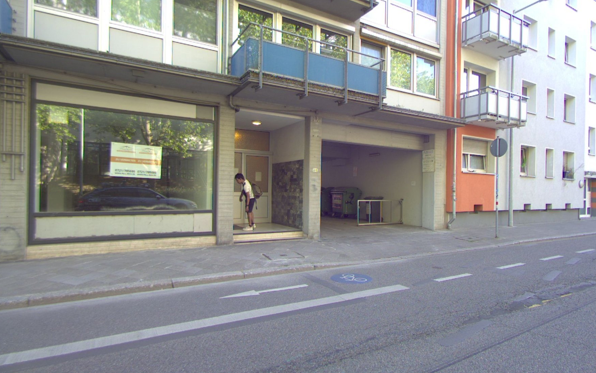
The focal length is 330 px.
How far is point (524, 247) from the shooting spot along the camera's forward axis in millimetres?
9042

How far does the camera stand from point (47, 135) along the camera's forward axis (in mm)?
10888

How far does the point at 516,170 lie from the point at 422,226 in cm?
585

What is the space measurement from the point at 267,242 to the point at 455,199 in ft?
25.4

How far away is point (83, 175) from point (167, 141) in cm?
952

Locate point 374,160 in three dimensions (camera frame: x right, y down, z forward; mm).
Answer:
(3466, -1104, 14898)

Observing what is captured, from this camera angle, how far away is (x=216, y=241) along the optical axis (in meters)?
8.23

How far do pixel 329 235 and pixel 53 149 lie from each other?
9.18 m

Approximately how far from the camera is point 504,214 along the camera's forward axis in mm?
14175

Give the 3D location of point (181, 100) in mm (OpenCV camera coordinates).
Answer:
(-2698, -1903, 7825)

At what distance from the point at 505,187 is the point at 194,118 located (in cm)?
1276

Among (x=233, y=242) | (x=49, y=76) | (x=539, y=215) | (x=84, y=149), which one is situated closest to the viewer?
(x=49, y=76)

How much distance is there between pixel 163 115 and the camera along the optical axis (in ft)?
25.3

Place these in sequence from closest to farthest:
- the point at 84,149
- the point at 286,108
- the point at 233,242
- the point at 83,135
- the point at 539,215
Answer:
1. the point at 233,242
2. the point at 286,108
3. the point at 83,135
4. the point at 539,215
5. the point at 84,149

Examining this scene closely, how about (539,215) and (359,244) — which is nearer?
(359,244)

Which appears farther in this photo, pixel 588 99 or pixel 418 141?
pixel 588 99

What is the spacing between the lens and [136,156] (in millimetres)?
7496

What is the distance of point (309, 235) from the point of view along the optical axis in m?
9.47

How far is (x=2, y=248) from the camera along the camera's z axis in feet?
20.7

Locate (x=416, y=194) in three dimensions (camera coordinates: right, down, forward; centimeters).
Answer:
(459, 32, 1283)

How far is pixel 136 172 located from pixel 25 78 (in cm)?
253

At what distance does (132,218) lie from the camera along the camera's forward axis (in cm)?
743

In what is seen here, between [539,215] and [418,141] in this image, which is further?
[539,215]
